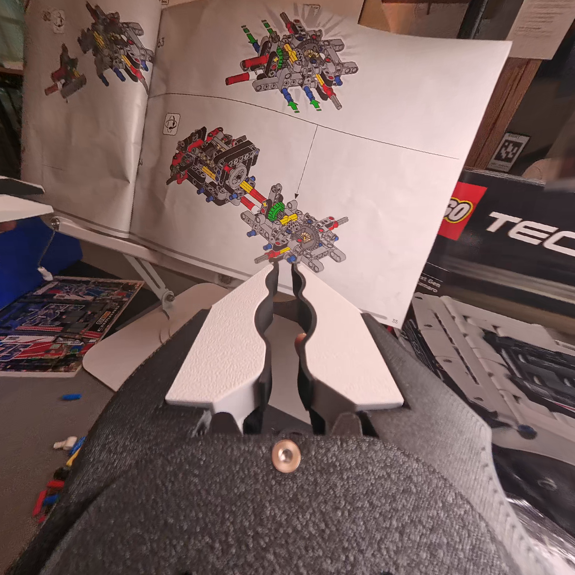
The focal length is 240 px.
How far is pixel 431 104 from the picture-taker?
162 millimetres

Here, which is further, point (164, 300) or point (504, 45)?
point (164, 300)

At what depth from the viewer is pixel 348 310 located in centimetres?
9.6

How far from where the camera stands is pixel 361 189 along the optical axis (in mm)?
174

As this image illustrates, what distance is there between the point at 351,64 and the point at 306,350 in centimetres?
19.7

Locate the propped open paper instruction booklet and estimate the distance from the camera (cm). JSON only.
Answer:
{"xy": [367, 174], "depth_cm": 17.3}

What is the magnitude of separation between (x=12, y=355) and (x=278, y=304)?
0.36 meters

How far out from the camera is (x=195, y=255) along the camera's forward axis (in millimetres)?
186

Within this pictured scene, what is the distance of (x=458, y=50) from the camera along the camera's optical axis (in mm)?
156

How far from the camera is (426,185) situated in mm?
169

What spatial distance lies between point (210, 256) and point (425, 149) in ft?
0.56

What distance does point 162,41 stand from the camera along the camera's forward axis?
195mm

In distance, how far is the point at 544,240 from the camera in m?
0.15

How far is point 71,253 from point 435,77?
1.928 ft

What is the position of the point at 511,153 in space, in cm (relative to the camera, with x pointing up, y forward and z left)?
(112.5, 202.4, -188.4)

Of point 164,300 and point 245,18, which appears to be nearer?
point 245,18

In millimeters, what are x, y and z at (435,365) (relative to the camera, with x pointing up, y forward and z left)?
(-74, 229, -141)
